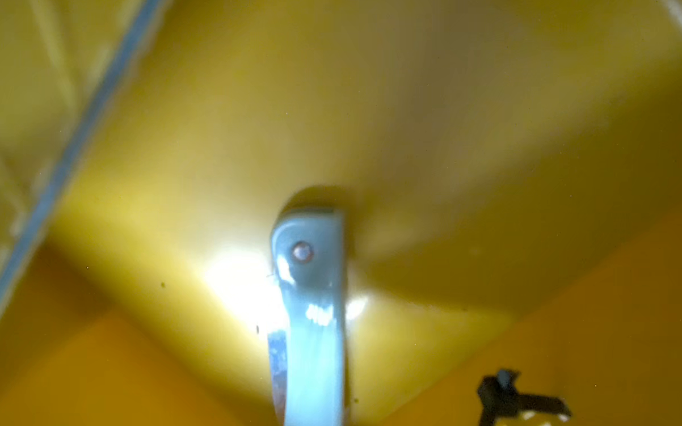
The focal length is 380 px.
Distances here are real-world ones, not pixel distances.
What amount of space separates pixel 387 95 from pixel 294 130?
27 mm

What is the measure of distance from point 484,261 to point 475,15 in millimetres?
63

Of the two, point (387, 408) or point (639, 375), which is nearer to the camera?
point (639, 375)

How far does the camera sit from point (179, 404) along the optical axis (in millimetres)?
127

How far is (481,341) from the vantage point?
131 mm

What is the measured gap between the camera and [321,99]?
0.368 feet

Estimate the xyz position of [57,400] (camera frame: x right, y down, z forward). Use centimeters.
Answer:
(-8.3, 5.1, 9.6)

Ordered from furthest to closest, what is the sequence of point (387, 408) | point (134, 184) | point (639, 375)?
point (387, 408) → point (134, 184) → point (639, 375)

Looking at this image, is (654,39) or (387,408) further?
(387,408)

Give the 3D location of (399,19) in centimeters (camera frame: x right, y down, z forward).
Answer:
(1.4, -4.7, 10.8)

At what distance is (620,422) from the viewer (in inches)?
3.59

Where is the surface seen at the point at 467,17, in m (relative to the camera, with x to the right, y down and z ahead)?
(0.030, -0.046, 0.108)

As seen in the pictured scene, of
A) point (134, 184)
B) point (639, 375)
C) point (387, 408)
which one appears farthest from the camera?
point (387, 408)

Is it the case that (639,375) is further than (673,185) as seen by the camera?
No

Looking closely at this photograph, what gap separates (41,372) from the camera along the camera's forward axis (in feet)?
0.319

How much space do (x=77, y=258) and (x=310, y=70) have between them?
0.102 m

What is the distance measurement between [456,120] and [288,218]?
53 millimetres

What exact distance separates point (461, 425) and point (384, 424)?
3.2 cm

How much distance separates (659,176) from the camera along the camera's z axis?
4.62 inches

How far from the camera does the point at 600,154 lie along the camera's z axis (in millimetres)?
116

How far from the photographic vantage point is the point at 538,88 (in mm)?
112

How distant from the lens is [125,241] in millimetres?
122

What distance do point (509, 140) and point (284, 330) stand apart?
8.4 centimetres
